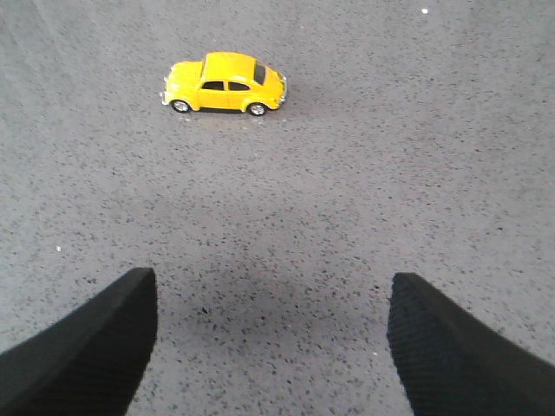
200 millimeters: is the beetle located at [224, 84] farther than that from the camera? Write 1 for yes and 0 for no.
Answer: 1
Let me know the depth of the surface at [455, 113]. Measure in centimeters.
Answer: 37.6 centimeters.
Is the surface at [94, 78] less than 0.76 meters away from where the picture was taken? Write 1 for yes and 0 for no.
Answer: 1
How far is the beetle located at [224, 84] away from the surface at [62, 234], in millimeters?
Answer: 174 millimeters.
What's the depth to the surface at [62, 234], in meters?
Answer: 0.323 meters.
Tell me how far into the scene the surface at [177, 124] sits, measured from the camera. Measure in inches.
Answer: 15.0 inches.
